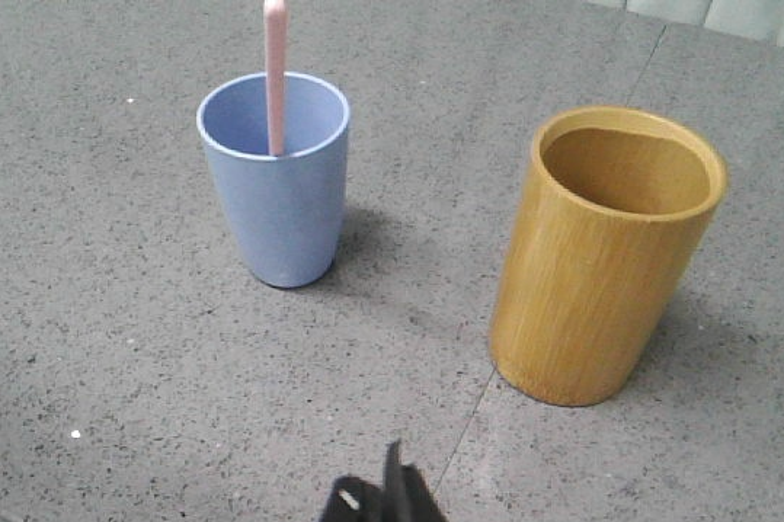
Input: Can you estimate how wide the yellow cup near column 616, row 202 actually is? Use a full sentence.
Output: From the image, the width of the yellow cup near column 616, row 202 is estimated at 7.8 cm.
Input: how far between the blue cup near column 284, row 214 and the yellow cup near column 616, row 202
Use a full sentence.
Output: The actual distance between the blue cup near column 284, row 214 and the yellow cup near column 616, row 202 is close to 16.9 cm.
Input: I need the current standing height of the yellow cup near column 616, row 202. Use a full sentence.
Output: The yellow cup near column 616, row 202 rises 13.0 cm from the counter.
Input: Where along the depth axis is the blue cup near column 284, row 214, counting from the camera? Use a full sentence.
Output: Along the camera's viewing axis, the blue cup near column 284, row 214 is 37.6 cm out.
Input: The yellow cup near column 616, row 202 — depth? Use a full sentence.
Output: In camera coordinates, the yellow cup near column 616, row 202 has a depth of 36.3 cm.
